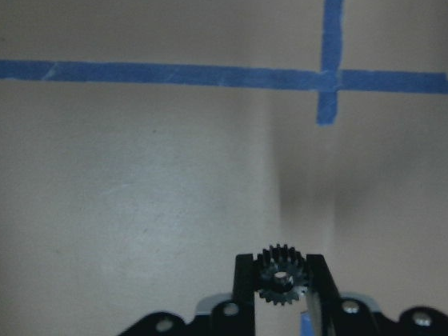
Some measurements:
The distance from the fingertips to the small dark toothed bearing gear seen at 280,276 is 0.01m.
